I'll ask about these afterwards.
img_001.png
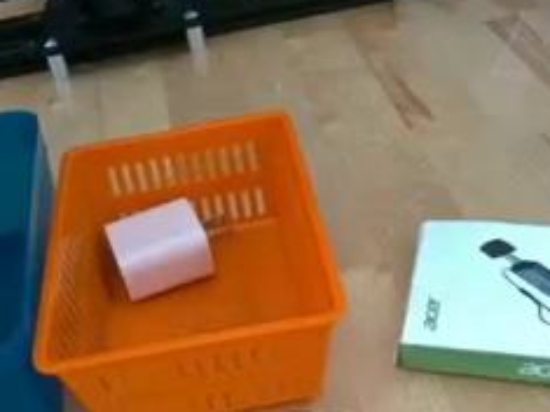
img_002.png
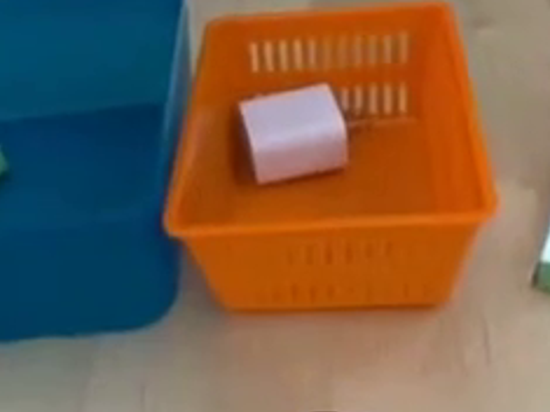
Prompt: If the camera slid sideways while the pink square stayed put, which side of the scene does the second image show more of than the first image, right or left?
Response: left

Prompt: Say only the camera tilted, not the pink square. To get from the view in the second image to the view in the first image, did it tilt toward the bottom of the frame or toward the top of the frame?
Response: toward the top of the frame

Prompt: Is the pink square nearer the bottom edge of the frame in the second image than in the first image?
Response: no

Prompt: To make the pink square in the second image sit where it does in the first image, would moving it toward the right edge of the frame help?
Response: no

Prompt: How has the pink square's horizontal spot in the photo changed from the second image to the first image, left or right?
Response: left

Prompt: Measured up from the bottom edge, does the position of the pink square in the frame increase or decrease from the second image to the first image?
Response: decrease

